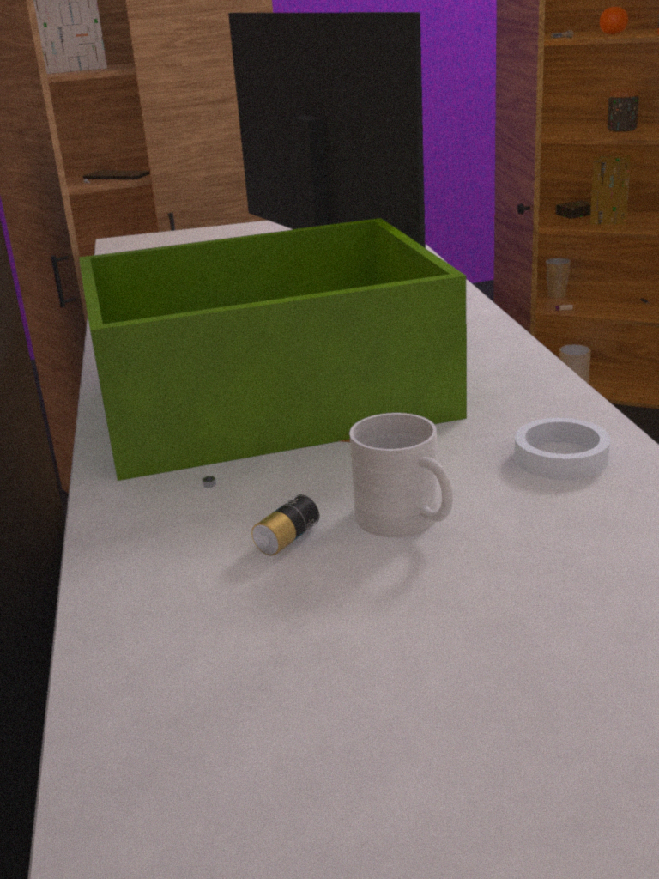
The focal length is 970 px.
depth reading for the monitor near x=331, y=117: 4.6ft
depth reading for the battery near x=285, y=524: 2.9ft
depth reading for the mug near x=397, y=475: 2.9ft
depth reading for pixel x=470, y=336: 4.5ft
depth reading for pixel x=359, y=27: 4.2ft
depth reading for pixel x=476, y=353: 4.3ft
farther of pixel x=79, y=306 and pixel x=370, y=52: pixel x=79, y=306
